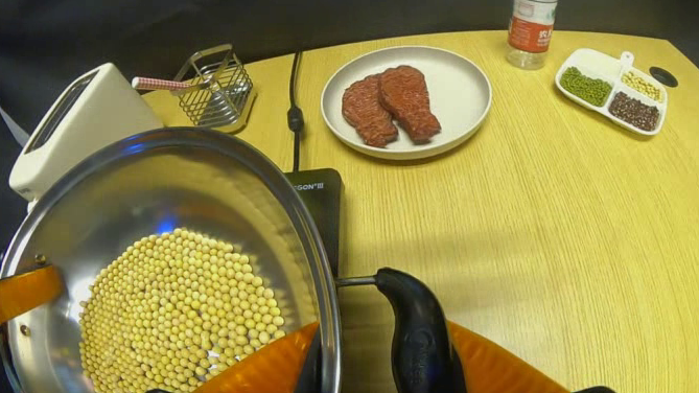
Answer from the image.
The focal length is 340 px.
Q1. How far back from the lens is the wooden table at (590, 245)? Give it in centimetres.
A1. Approximately 25.3 centimeters.

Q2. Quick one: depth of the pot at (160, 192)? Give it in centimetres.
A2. Approximately 22.1 centimeters.

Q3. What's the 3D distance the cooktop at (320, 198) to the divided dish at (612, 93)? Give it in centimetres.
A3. Approximately 40.0 centimeters.

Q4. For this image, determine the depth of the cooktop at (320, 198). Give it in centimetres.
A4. Approximately 28.9 centimeters.

